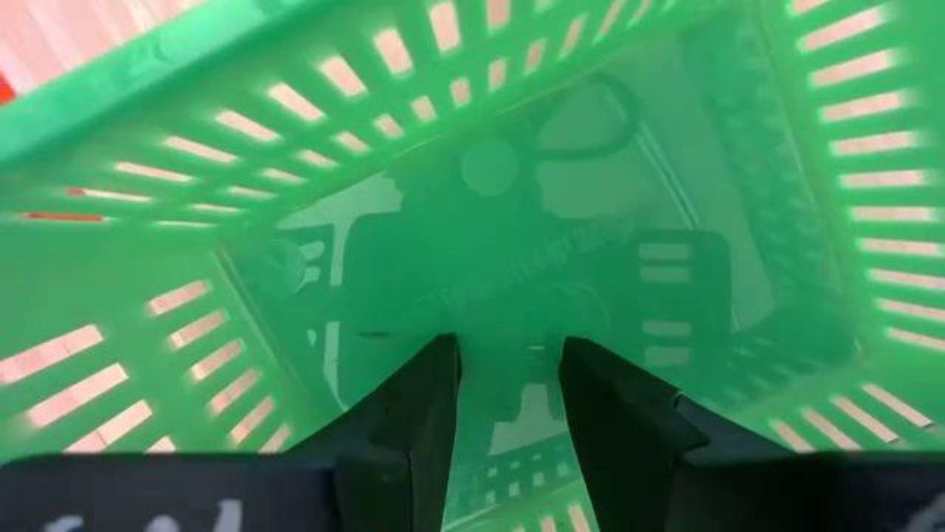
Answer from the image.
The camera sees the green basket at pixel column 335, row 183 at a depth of 10.6 cm.
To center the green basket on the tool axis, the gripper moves 4.0 cm to the left and 3.6 cm up.
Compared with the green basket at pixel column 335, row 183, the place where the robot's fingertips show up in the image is lower.
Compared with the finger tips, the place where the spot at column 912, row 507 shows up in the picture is lower.
